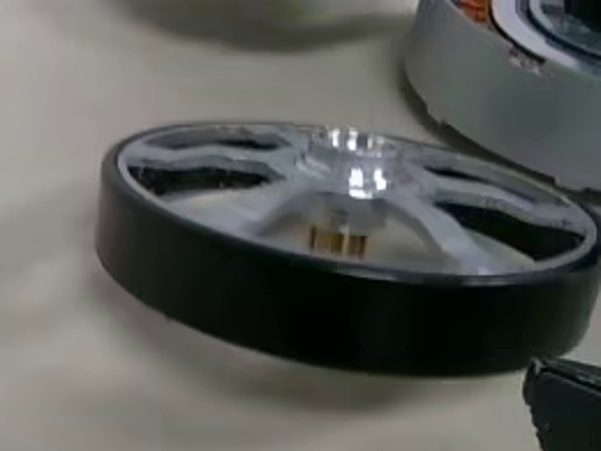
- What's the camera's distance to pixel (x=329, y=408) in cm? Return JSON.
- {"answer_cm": 14.8}
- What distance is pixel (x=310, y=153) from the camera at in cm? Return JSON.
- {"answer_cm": 15.5}
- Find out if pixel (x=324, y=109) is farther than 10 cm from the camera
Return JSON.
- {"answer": true}
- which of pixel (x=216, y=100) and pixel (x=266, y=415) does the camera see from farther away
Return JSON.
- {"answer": "pixel (x=216, y=100)"}
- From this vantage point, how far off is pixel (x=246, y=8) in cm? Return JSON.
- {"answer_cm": 26.5}
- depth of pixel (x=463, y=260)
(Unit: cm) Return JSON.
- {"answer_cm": 12.6}
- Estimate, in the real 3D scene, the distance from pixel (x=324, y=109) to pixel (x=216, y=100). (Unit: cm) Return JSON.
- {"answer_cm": 2.6}
